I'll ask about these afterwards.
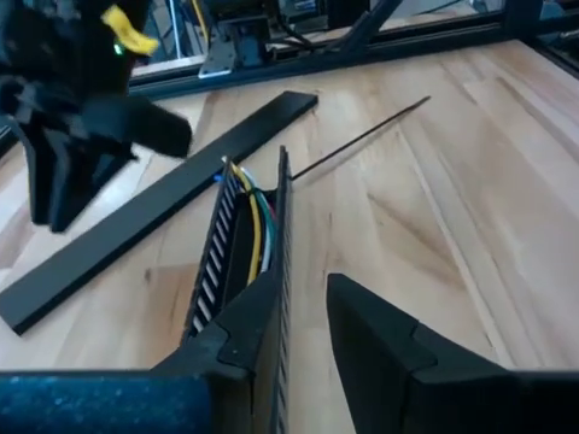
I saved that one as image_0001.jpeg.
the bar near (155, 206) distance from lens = 36.7 centimetres
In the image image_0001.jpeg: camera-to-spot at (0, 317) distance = 29.6 centimetres
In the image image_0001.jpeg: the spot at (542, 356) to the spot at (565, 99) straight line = 30.9 centimetres
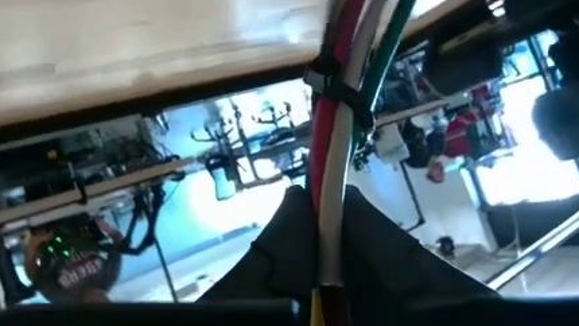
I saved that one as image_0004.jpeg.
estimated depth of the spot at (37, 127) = 44.7 centimetres
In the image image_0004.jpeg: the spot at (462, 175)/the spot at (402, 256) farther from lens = the spot at (462, 175)
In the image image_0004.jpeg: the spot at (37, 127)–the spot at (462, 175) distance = 380.0 centimetres
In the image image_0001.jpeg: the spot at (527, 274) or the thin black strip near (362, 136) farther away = the thin black strip near (362, 136)
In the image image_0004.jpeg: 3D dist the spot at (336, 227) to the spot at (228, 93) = 49.3 centimetres
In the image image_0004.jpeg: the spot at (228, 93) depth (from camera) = 55.9 centimetres
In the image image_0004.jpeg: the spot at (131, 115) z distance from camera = 49.8 centimetres
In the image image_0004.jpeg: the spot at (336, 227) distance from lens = 8.5 centimetres
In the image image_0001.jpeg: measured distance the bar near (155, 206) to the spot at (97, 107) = 15.6 centimetres
